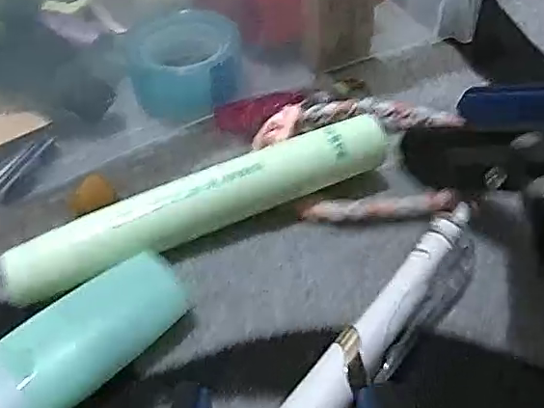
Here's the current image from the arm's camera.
**Question:** With the gripper opened to 0.04 meters, will the pale green tube fit between the fingers?
**Answer:** yes

**Question:** how long is the thing, the pale green tube
Give it in m. Roughly is fine.
**Answer:** 0.11 meters

